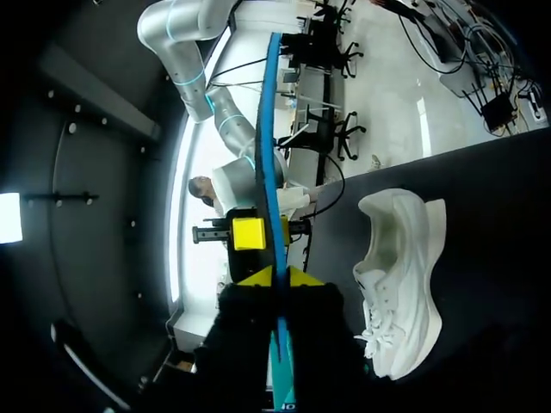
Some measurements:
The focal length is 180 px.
What depth does the camera see the surface at (154, 114) at? In meters, please. Digits only.
Answer:
2.64
What's the distance to the surface at (210, 306) from the camera position? In meters, please. Digits only.
Answer:
3.25
Please determine how far apart the surface at (154, 114) and the surface at (283, 109) are. In meters, please. Digits only.
Answer:
2.57
